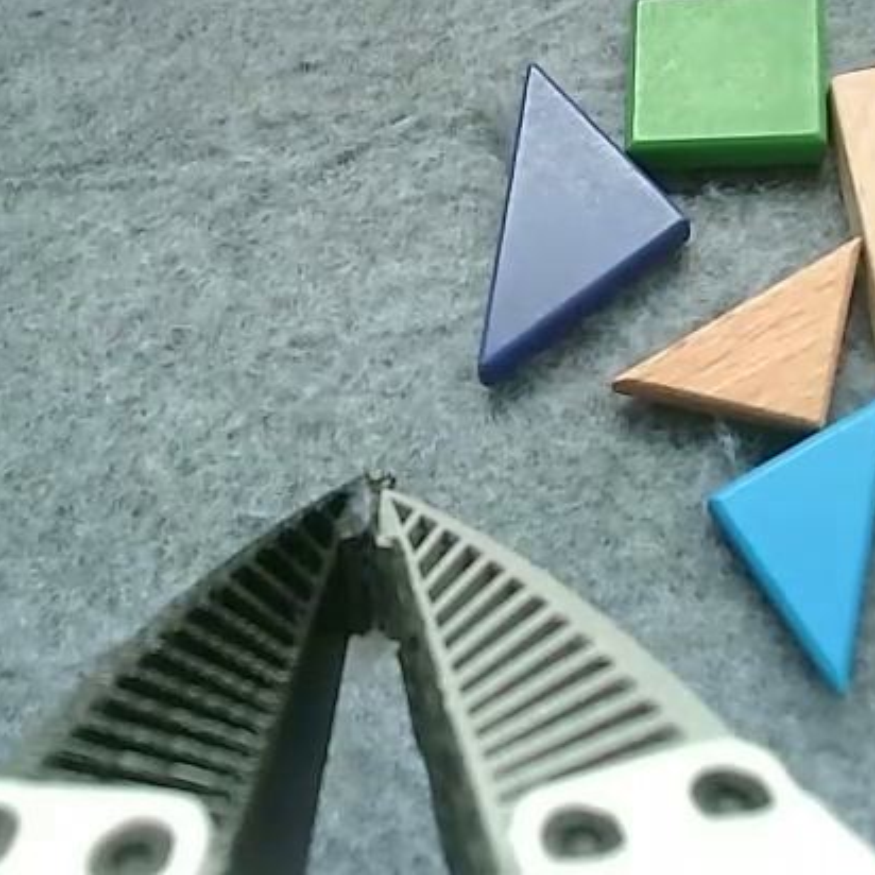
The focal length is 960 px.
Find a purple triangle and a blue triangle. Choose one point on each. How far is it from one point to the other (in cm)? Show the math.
Purple triangle: at (565, 230), depth ≈ 17.2 cm
Blue triangle: at (810, 525), depth ≈ 14.6 cm
Difference in the image plane ≈ 5.9 cm
Depth difference = 17.2 − 14.6 = 2.6 cm
Total distance = √(difference in the image plane² + depth difference²) = √(5.9² + 2.6²) = 6.4 cm
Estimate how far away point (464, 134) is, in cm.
19.6
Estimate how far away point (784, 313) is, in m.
0.158
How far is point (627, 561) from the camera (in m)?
0.160
